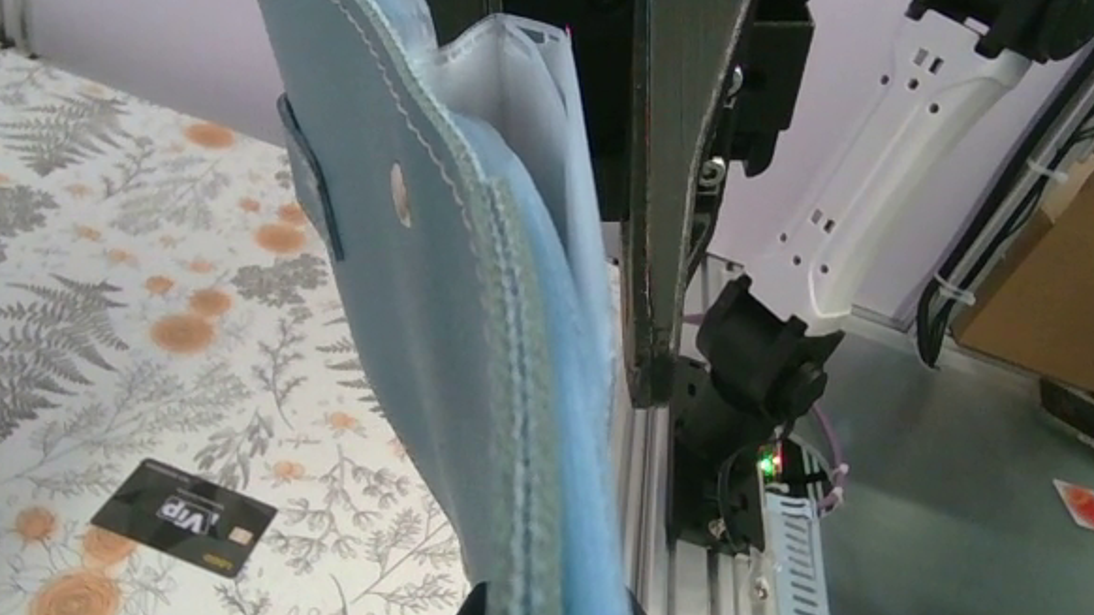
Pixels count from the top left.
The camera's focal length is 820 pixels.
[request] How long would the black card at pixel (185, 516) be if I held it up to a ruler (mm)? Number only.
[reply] 85
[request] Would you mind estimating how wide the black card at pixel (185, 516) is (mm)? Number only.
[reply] 47
